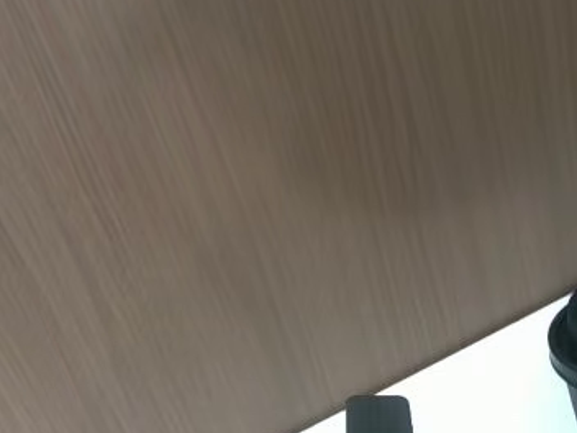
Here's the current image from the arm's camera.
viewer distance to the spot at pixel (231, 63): 13.9 inches
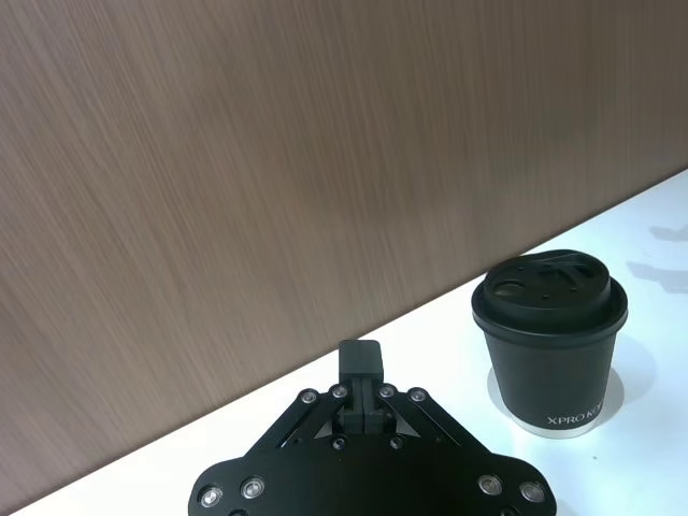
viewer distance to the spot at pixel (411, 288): 17.9 inches
